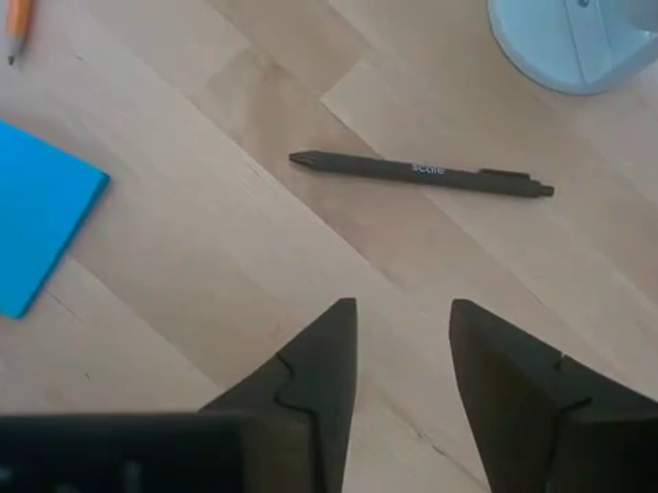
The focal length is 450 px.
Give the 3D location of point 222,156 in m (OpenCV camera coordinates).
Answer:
(-0.054, -0.046, 0.235)

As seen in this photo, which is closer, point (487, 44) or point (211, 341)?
point (211, 341)

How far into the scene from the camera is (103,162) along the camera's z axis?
0.757 ft

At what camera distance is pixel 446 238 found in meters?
0.233

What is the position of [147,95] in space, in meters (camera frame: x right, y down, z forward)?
(-0.093, -0.078, 0.238)

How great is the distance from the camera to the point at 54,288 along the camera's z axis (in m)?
0.219

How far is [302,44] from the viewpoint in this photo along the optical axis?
24.8 cm

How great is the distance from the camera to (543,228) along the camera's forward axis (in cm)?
23.7

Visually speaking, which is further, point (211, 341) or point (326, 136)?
point (326, 136)

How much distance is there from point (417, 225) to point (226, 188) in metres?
0.100

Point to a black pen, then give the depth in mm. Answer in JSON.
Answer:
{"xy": [421, 171], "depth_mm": 234}

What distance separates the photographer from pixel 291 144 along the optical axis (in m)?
0.238

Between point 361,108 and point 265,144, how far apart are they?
5.6 cm

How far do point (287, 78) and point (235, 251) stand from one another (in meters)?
0.098

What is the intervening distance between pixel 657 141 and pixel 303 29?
22.2cm

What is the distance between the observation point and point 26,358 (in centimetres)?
21.4

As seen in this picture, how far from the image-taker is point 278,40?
0.811 ft
